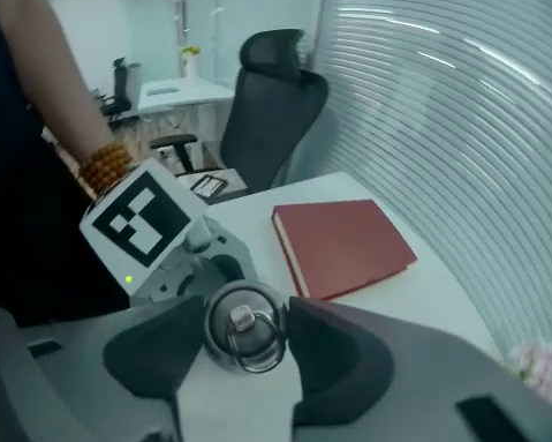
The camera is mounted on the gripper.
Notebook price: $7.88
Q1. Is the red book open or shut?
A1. Shut

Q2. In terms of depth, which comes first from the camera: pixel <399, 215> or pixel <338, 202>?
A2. pixel <338, 202>

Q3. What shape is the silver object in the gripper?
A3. It is round, with a small ring on top.

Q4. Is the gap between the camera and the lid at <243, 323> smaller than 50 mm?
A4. no

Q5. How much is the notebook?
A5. The notebook costs $7.88.

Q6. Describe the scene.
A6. A gripper holds a round silver metal object with a ring on top over a white table in an office. A red book lies on the table, with a black office chair and window blinds behind it. At the left, a person wearing a beaded bracelet stands near a device with a black and white marker.

